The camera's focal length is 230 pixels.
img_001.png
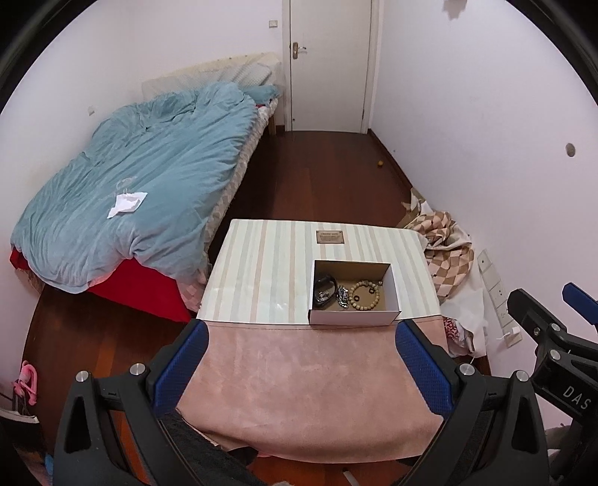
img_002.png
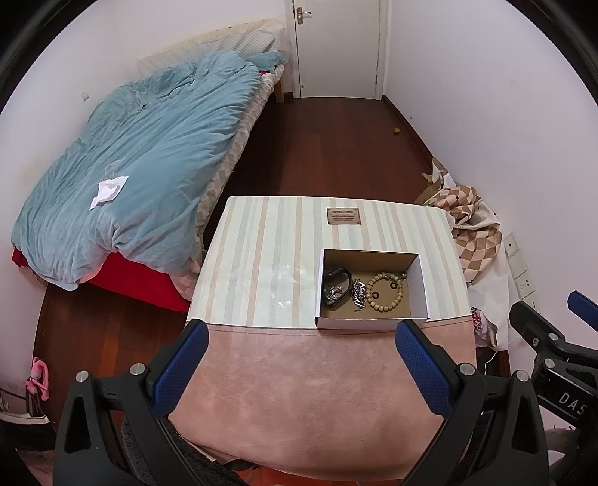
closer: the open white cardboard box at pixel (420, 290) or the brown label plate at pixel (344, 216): the open white cardboard box
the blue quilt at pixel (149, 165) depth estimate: 43.9 centimeters
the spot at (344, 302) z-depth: 40.5 centimeters
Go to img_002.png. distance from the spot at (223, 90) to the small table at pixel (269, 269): 85.3 centimeters
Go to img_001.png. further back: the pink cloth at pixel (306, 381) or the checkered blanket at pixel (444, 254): the checkered blanket
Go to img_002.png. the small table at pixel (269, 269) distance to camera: 45.1 centimeters
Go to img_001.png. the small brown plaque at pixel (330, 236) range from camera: 63.2 centimeters
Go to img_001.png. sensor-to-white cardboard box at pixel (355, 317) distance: 43.0 centimeters
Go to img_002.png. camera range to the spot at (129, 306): 88.3 centimeters
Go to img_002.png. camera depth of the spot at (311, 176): 127.6 centimeters
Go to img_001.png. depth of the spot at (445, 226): 91.5 centimeters
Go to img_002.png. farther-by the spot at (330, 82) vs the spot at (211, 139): 126.2 centimeters
